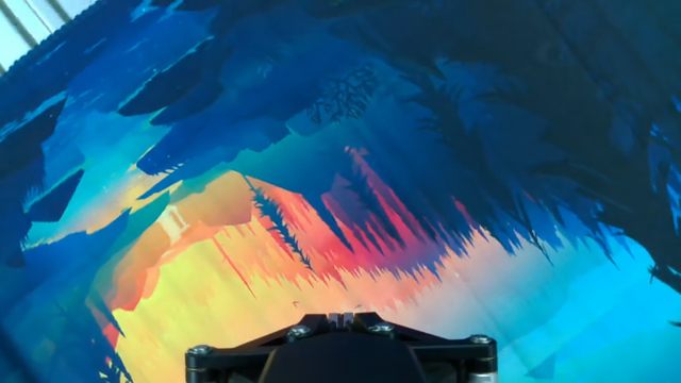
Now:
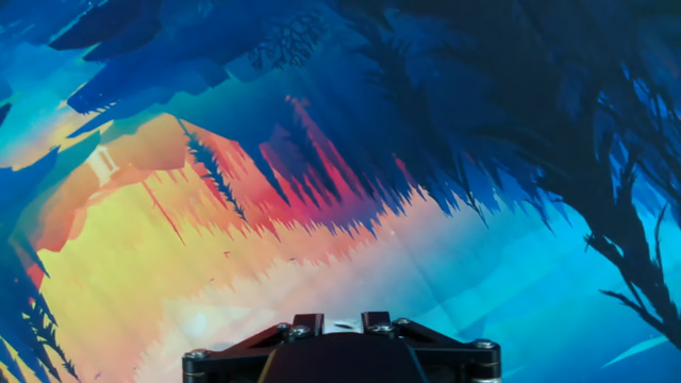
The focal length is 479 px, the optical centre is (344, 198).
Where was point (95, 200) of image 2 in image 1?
[166, 258]
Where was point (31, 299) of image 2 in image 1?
[107, 358]
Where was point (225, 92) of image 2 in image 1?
[286, 146]
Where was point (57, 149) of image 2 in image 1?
[129, 211]
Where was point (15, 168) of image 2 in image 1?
[89, 231]
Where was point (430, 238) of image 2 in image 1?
[495, 279]
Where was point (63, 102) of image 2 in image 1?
[133, 165]
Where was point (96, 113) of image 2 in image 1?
[165, 174]
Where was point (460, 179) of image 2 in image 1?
[521, 218]
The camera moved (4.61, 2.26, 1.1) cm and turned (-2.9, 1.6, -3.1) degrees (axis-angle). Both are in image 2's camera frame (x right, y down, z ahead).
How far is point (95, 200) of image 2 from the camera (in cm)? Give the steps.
Match in image 1: (166, 258)
Lens distortion: small
Without the rotation = (166, 258) rotated by (2.9, -1.6, 3.1) degrees = (149, 224)
Parallax in x = 149 − 95 = 54 px
Pixels from centre = 149 − 344 = -195 px
Depth = (focal length × move right − pixels from centre × move ahead) / parallax = (479 × 4.61 − (-195) × 1.1) / 54 = (2208.19 − (-214.5)) / 54 = 2422.69 / 54 = 44.9 cm
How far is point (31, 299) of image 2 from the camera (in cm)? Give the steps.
Match in image 1: (107, 358)
Lens distortion: small
Without the rotation = (107, 358) rotated by (2.9, -1.6, 3.1) degrees = (86, 320)
Parallax in x = 86 − 31 = 55 px
Pixels from centre = 86 − 344 = -258 px
Depth = (focal length × move right − pixels from centre × move ahead) / parallax = (479 × 4.61 − (-258) × 1.1) / 55 = (2208.19 − (-283.8)) / 55 = 2491.99 / 55 = 45.3 cm
